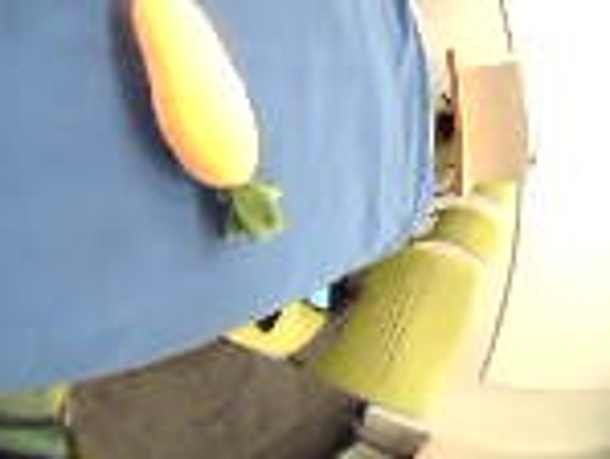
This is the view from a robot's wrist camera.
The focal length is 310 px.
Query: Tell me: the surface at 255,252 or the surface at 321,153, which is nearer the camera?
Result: the surface at 255,252
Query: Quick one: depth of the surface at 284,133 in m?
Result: 0.289 m
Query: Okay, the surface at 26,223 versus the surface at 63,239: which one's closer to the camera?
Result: the surface at 26,223
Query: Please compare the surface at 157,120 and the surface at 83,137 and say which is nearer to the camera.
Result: the surface at 83,137
